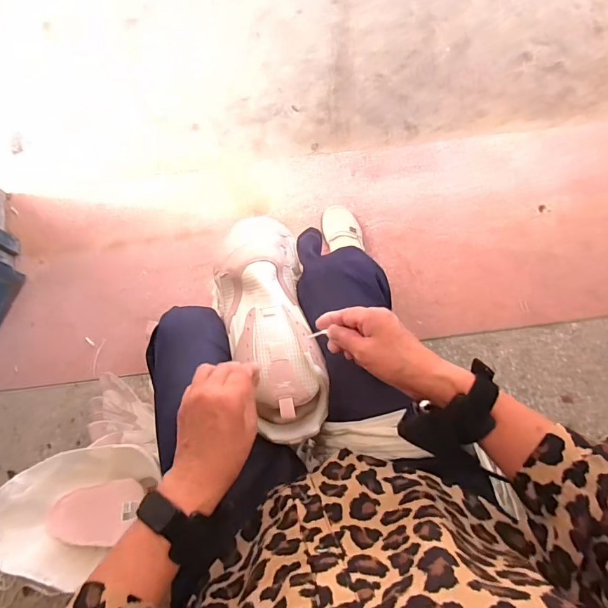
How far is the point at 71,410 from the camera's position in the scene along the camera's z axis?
0.87 meters

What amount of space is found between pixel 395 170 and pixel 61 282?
2.849ft

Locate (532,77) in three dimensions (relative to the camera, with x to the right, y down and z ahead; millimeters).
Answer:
(646, -644, 1163)

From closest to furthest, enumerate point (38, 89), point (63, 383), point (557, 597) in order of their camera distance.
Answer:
point (557, 597)
point (63, 383)
point (38, 89)

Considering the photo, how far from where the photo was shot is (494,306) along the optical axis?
3.235ft

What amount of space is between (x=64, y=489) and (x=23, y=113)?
3.504ft

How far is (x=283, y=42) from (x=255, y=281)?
1.02 meters

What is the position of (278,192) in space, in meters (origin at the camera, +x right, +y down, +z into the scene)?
(-0.065, -0.280, 1.003)

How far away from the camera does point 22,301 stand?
2.994 feet

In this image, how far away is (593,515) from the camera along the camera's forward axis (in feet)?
0.95

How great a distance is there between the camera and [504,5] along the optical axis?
4.043 ft

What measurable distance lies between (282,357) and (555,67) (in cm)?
124.9

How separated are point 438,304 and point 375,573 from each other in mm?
755

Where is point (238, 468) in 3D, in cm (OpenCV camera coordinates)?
(-5.7, 14.0, 35.2)

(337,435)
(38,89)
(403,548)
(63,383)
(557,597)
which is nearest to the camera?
(557,597)

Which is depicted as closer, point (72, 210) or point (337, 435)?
point (337, 435)

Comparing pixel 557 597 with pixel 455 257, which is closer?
pixel 557 597

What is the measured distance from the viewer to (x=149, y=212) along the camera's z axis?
39.27 inches

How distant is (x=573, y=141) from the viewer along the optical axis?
1.10 metres

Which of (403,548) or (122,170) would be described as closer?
(403,548)

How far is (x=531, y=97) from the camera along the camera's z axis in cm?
115.3

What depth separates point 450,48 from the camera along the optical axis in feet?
3.80

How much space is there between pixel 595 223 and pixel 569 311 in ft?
0.82
